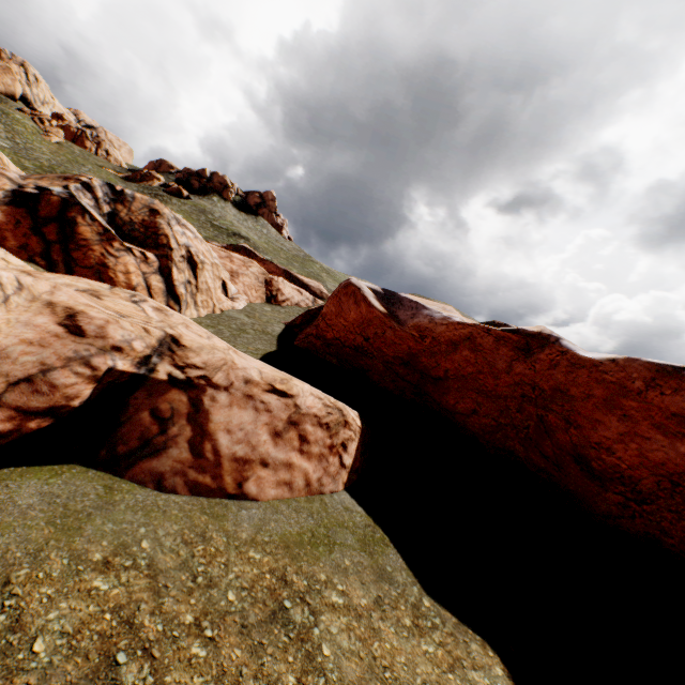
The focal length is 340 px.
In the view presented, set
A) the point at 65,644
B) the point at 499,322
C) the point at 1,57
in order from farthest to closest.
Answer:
the point at 1,57, the point at 499,322, the point at 65,644

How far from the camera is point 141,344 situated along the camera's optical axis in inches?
379

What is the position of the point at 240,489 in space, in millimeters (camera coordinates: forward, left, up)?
(9531, 2844, -4095)

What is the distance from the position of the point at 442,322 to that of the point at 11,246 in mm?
19790

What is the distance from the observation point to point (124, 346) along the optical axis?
360 inches

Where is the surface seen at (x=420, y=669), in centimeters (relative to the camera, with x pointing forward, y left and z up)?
(698, -158, -666)

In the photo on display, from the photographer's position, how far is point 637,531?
14047 millimetres

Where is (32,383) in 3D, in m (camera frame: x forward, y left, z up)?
(7.65, 6.92, -0.92)

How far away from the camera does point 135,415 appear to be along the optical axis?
917 centimetres

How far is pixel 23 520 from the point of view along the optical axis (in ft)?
21.8

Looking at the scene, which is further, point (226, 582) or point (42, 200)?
point (42, 200)

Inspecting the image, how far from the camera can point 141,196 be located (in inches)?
809

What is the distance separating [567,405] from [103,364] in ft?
54.6

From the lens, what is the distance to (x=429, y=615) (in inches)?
321

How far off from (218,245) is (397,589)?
128 feet

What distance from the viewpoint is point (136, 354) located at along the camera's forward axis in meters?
9.34

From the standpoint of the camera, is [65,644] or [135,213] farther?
[135,213]

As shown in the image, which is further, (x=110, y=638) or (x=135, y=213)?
(x=135, y=213)

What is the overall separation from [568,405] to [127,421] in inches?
632

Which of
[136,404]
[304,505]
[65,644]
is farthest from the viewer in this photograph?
[304,505]

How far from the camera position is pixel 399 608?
8.07 m

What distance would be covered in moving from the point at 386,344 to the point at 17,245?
17.8m

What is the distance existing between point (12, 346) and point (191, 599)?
6533 mm
